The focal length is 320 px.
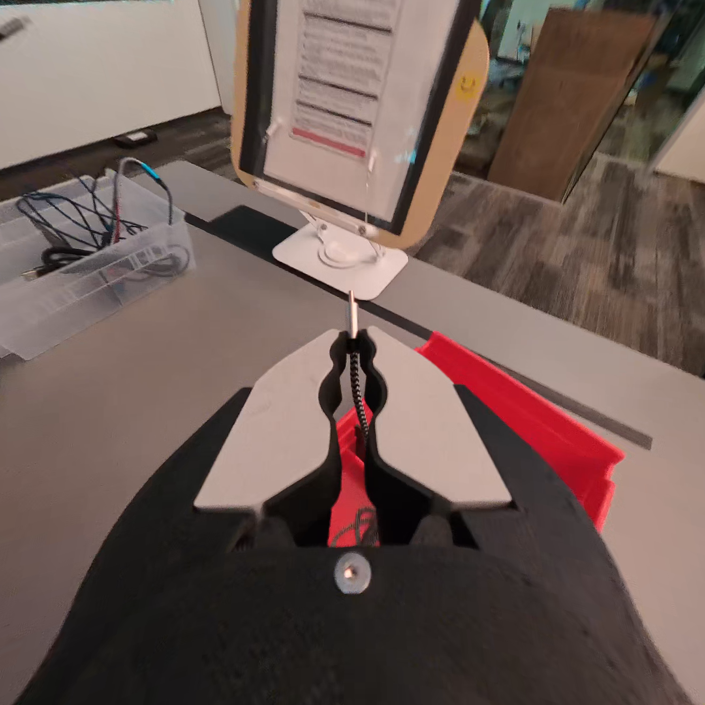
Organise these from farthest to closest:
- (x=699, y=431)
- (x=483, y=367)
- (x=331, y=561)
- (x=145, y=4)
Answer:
(x=145, y=4) → (x=699, y=431) → (x=483, y=367) → (x=331, y=561)

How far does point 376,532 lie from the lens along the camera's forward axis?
32.9cm

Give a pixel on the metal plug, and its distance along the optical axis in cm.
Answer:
[352,313], 14.1 cm

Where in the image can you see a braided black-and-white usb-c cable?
(356,386)

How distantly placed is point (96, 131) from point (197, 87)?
0.993m

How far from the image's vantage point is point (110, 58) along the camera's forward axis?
7.490ft

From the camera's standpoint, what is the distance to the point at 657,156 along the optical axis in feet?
9.008

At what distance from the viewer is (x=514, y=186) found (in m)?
2.388

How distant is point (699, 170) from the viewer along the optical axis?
267.7cm

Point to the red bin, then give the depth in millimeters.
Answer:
(524, 407), 336 millimeters

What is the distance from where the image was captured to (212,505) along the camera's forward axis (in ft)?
0.212

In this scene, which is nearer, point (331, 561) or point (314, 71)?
point (331, 561)

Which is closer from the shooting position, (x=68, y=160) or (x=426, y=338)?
(x=426, y=338)

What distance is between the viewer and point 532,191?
2.348 metres

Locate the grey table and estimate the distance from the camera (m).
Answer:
(121, 382), 0.424 m

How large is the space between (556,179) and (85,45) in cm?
334.2

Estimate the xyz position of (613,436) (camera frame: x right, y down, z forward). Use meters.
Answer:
(0.344, 0.111, 0.413)

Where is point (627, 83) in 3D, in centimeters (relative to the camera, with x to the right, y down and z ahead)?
(159.7, -155.6, 180.7)

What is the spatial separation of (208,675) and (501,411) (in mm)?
371

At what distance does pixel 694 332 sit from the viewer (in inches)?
61.32

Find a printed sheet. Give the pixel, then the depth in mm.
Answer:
(346, 115), 394 mm

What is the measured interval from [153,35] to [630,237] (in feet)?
12.316
